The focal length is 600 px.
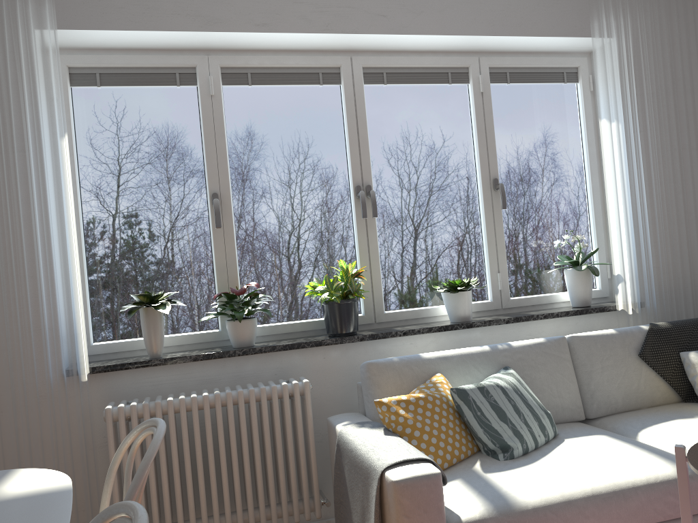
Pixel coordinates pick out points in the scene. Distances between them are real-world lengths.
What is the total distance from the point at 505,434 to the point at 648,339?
1.12m

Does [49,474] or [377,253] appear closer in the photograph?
[49,474]

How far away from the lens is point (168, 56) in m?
3.02

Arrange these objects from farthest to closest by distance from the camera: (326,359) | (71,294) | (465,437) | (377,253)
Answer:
(377,253) → (326,359) → (71,294) → (465,437)

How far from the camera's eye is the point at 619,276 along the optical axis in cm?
334

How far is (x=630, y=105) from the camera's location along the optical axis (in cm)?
335

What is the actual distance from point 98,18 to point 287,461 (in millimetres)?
2185

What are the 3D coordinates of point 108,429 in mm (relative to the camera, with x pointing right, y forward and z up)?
(-992, 2495, -650)

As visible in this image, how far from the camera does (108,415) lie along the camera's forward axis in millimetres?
2496

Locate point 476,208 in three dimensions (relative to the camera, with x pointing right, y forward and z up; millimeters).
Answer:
(734, 3472, 368)

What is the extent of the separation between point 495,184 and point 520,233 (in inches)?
13.0

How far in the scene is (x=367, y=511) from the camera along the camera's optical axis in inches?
81.9

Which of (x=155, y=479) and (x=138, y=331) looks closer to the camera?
(x=155, y=479)

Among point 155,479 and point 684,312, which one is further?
point 684,312

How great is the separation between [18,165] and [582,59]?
311 centimetres

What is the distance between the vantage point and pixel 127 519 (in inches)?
35.5

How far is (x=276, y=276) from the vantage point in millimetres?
3168

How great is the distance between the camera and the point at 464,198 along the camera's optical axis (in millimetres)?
3453

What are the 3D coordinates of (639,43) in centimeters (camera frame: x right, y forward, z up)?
(162, 337, 127)

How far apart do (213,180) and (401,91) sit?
116cm

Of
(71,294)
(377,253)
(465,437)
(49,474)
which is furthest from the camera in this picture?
(377,253)

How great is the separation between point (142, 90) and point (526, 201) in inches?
86.7

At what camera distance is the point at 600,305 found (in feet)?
11.3
